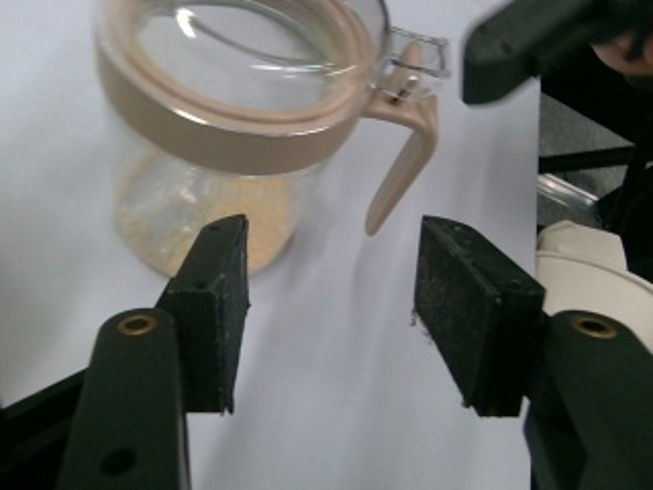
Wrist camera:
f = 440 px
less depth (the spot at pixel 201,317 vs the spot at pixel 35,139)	The spot at pixel 201,317
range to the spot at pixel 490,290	0.074 m
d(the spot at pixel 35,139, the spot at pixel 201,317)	0.166 m
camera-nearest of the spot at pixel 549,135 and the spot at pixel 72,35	The spot at pixel 72,35
